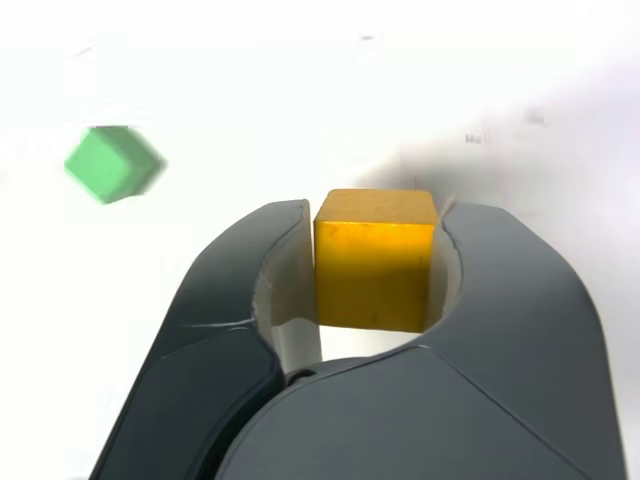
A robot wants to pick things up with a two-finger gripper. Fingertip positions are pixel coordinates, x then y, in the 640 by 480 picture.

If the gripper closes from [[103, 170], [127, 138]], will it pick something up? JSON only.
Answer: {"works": false, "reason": "too_narrow"}

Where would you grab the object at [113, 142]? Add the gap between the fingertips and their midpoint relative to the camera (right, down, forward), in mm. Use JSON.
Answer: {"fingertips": [[79, 126], [173, 192]], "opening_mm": 87, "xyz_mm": [-146, -62, 299]}

